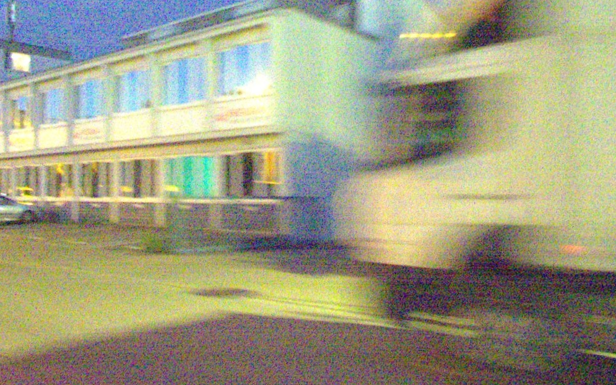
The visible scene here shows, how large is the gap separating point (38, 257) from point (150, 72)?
27.4 feet

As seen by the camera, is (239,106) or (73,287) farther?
(239,106)

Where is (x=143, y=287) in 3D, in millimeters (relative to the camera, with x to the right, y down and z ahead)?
(-3164, 1765, 11620)

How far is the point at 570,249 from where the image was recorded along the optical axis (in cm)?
435

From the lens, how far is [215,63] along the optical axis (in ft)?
67.7

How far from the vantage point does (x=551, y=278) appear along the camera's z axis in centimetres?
481

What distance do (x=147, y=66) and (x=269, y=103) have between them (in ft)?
20.6

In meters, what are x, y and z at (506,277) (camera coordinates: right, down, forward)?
(1.62, 0.68, 5.29)

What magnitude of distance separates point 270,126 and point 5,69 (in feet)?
122

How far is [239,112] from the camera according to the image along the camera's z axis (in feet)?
65.1

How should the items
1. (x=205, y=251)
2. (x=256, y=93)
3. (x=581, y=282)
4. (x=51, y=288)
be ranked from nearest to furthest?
(x=581, y=282) < (x=51, y=288) < (x=205, y=251) < (x=256, y=93)

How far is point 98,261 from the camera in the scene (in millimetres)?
15565

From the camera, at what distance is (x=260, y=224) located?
1969 centimetres

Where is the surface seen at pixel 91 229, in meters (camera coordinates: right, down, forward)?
(-9.22, 1.54, 25.58)

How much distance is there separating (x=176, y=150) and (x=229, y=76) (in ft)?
12.2

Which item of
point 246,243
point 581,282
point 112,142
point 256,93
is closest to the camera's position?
point 581,282

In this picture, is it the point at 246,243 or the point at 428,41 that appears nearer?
the point at 428,41

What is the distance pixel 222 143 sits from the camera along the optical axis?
20.4m

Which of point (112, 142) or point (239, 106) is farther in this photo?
point (112, 142)

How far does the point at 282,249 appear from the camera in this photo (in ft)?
60.0

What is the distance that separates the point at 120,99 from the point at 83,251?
8508mm

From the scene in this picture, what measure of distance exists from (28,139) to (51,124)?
1.72 meters

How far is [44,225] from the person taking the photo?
91.9 feet
